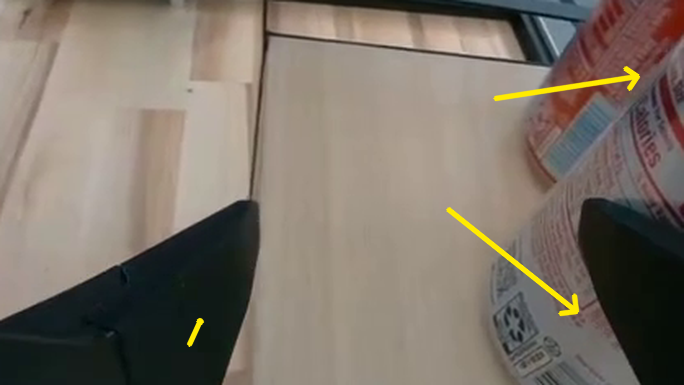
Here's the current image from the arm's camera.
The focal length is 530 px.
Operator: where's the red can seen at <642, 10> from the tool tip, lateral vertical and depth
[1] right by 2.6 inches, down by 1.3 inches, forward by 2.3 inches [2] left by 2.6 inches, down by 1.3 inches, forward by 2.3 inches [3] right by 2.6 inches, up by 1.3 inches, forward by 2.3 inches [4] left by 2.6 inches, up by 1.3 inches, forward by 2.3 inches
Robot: [3] right by 2.6 inches, up by 1.3 inches, forward by 2.3 inches
